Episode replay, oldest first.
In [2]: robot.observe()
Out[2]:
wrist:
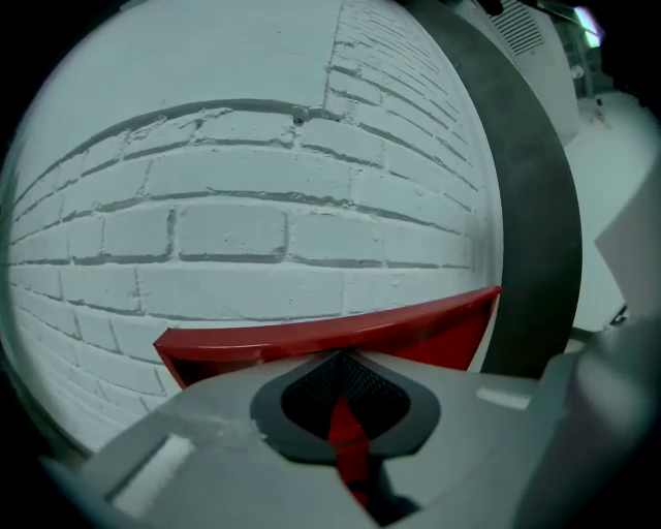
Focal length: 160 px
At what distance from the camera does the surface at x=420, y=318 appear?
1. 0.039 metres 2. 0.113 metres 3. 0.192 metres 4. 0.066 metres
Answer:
2.
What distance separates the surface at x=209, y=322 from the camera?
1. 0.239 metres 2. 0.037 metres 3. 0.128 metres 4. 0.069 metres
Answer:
3.
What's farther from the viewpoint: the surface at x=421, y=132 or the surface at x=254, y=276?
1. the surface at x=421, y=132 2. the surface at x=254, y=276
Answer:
1.
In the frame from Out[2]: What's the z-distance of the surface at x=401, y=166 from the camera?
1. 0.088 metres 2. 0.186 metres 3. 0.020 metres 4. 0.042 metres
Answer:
2.
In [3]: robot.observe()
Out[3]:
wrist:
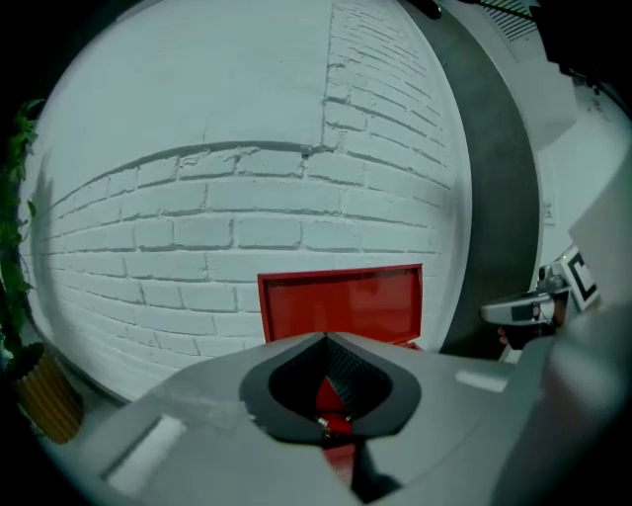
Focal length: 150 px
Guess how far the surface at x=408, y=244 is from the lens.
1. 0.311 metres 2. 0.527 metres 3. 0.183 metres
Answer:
1.
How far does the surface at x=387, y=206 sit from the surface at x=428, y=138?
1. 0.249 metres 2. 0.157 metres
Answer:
1.
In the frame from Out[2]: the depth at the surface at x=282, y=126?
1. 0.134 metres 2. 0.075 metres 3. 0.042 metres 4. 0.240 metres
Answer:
1.
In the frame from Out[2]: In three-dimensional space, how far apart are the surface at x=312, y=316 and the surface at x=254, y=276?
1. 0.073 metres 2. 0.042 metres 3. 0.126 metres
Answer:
1.
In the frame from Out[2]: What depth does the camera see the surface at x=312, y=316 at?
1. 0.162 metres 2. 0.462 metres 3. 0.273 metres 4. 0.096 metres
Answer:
1.
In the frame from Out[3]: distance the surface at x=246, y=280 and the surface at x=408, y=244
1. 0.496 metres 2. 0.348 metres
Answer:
2.
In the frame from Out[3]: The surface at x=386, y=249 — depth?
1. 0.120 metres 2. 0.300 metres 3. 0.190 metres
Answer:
2.
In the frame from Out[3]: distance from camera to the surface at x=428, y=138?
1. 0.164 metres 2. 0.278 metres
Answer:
2.
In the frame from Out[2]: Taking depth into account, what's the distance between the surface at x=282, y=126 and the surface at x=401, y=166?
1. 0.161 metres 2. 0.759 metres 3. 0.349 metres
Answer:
1.
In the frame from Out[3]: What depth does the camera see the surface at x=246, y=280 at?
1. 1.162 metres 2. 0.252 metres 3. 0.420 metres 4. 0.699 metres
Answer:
2.
